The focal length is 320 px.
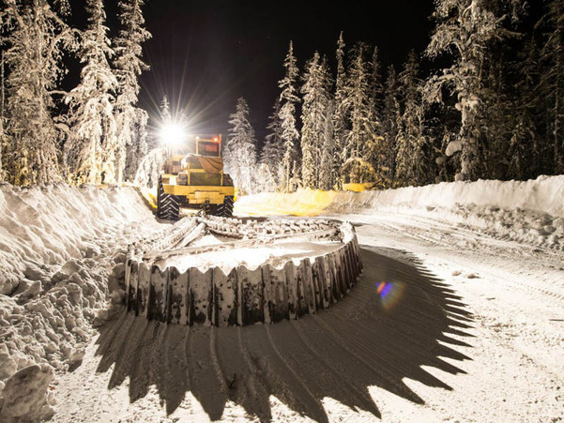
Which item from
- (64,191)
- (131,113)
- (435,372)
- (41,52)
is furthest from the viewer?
(131,113)

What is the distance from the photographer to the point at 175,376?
96.6 inches

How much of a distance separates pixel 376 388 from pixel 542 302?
10.6 ft

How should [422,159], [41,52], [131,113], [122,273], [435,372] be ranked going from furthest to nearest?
[422,159] > [131,113] > [41,52] > [122,273] > [435,372]

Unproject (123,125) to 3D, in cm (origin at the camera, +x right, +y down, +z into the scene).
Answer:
(-1161, -631, 2284)

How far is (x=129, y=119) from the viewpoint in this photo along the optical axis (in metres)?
23.0

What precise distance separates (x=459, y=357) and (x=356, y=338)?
91 cm

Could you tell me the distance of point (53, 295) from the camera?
3237 mm

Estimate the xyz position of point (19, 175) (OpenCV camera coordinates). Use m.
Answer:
(-21.31, -2.89, 25.09)

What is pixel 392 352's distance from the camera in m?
3.01

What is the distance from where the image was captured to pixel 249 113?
159 feet

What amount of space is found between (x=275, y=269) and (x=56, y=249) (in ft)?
11.7

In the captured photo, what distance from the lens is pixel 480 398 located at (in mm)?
2391

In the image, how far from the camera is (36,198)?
17.1 feet

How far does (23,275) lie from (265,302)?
289 cm

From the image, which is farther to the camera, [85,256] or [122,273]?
[85,256]

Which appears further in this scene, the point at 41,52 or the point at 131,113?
the point at 131,113

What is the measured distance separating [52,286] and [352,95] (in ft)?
103

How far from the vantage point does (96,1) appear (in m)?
19.6

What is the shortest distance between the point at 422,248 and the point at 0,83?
104ft

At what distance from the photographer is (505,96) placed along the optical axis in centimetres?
2287

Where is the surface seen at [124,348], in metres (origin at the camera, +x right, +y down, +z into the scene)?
(-1.40, 1.22, 2.80)

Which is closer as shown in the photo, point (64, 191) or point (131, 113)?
point (64, 191)
